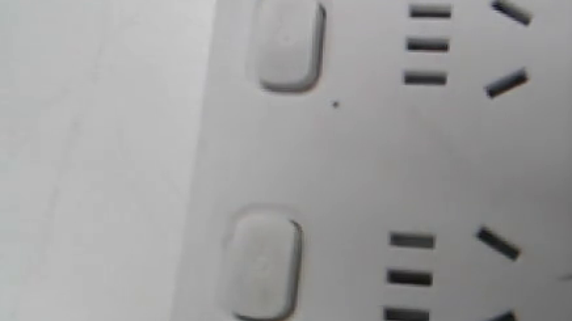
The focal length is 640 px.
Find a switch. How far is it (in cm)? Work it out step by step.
Position in the image: (290, 16)
Endpoints: (256, 39), (321, 43)
Span in the image = √((321 − 256)² + (43 − 39)²) = 65 px
Physical span ≈ 1.2 cm
Depth = focal length × physical span / span in the image = 640 × 1.2 / 65 = 11.8 cm
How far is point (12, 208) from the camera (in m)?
0.15
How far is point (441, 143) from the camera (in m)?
0.11
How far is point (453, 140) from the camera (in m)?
0.11
